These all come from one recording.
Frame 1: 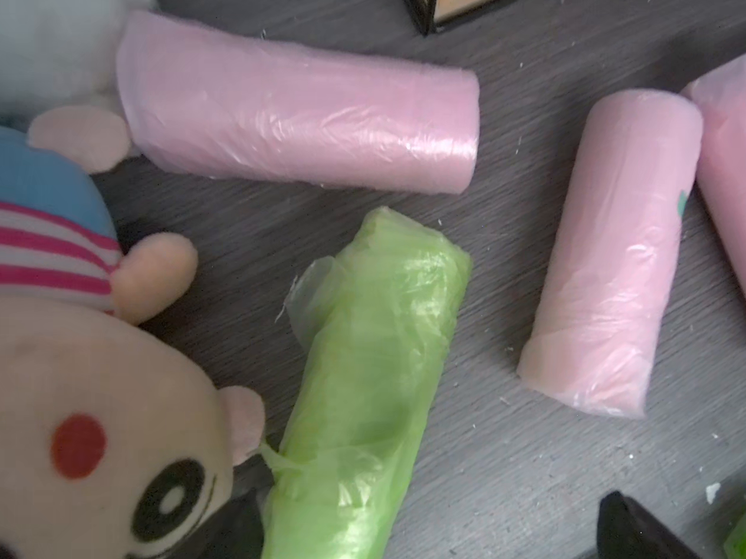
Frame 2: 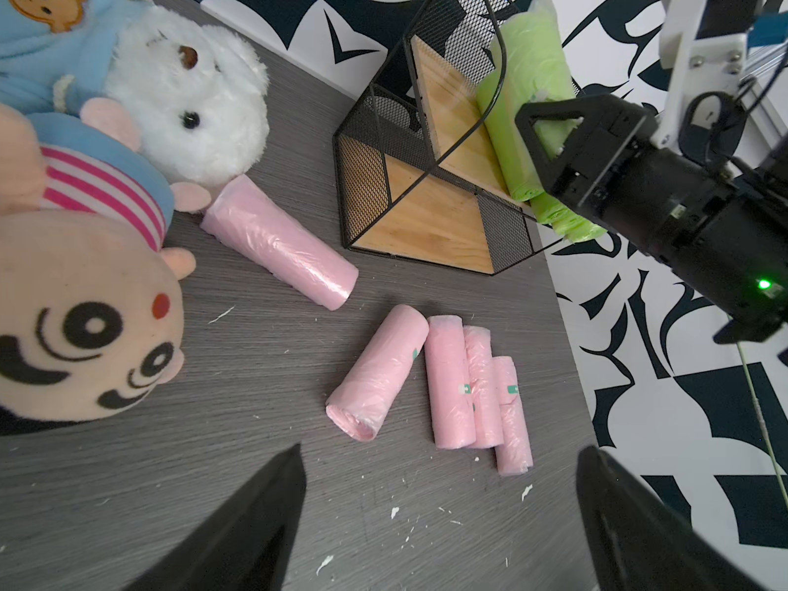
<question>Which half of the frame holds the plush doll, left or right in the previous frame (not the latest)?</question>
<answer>left</answer>
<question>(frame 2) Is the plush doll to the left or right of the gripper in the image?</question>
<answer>left</answer>
